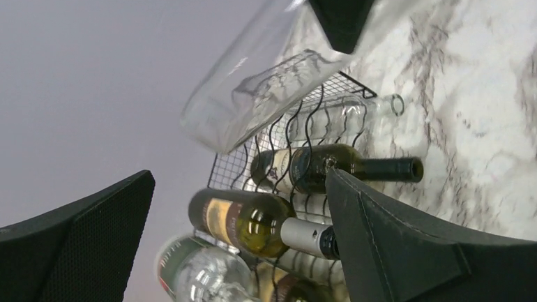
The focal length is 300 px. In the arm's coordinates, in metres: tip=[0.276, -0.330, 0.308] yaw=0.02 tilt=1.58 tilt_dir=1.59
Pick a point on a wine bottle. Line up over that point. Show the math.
Wine bottle: pixel (204, 275)
Going straight down, the gripper lands at: (486, 276)
Error right in the image ≈ -0.224 m
Error up in the image ≈ 0.023 m
Image right, in the arm's axes = (cos(yaw), sin(yaw)) = (cos(0.02), sin(0.02)) = (1.000, 0.020)
Image up, in the arm's axes = (-sin(yaw), cos(yaw)) = (-0.020, 1.000)
Move = error right × image right + error up × image up = -0.224 × (1.000, 0.020) + 0.023 × (-0.020, 1.000) = (-0.224, 0.019) m
Target = tip + move = (0.276, -0.330) + (-0.224, 0.019) = (0.052, -0.311) m
Distance to move = √((-0.224)² + 0.019²) = 0.225 m
Lined up already (within 0.02 m)? 0.225 ≥ 0.02, so no
